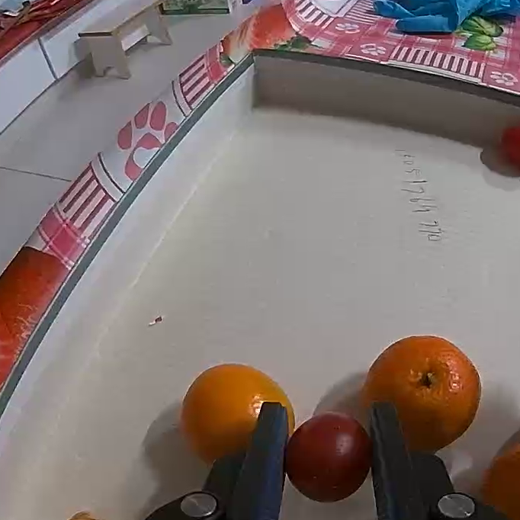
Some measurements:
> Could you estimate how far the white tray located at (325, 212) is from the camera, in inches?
8 in
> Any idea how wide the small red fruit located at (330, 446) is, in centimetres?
2 cm
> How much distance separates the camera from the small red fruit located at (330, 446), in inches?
4 in
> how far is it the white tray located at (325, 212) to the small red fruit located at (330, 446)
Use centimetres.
13 cm
